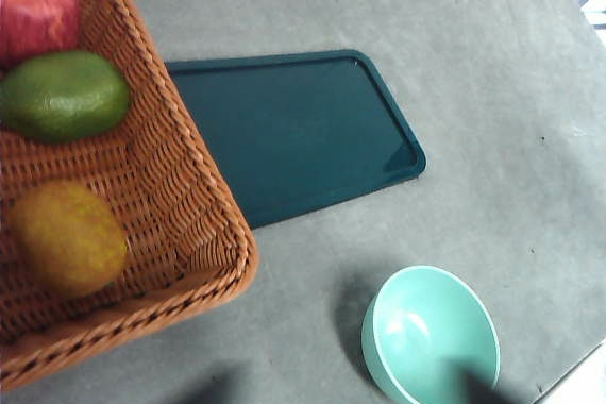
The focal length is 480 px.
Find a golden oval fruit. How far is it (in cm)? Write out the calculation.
Position in the image: (67, 235)
Opposite edges: (43, 184), (99, 290)
Size in the image = √((99 - 43)² + (290 - 184)²) = 120 px
True size ≈ 6.9 cm
Depth = focal length · true size / size in the image = 480 · 6.9 / 120 = 27.6 cm
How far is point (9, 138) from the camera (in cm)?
32.8
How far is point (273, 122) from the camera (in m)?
0.454
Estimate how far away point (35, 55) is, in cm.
31.2
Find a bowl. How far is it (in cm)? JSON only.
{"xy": [431, 340], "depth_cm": 42.8}
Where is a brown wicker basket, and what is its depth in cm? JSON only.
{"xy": [201, 201], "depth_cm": 32.9}
